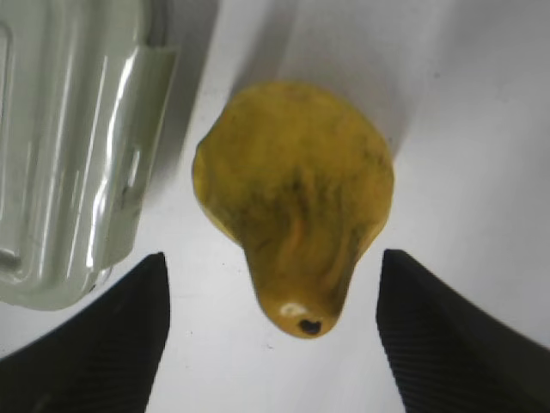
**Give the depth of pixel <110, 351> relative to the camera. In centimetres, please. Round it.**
8 centimetres.

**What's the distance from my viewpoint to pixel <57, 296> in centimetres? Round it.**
17 centimetres.

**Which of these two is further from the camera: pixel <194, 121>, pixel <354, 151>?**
Pixel <194, 121>.

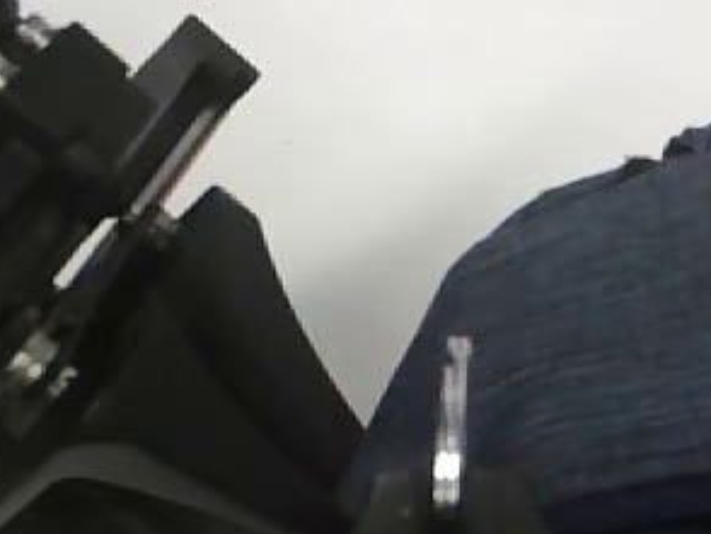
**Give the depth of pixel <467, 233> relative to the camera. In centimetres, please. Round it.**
45 centimetres.

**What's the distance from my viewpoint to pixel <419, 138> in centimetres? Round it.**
48 centimetres.

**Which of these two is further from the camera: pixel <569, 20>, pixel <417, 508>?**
Pixel <569, 20>.

